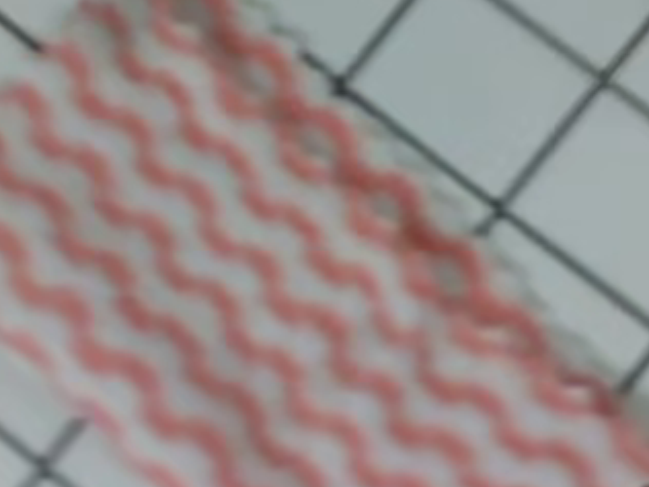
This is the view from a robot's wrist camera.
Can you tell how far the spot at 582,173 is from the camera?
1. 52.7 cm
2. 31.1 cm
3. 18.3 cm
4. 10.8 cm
2
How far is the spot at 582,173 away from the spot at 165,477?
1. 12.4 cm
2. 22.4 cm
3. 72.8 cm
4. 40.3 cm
1
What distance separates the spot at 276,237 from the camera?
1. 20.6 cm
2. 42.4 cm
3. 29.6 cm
3
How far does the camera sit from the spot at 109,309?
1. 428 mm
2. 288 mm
2
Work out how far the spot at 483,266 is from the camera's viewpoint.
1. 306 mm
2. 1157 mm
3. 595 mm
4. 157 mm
1
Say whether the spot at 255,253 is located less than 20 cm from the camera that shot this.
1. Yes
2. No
2
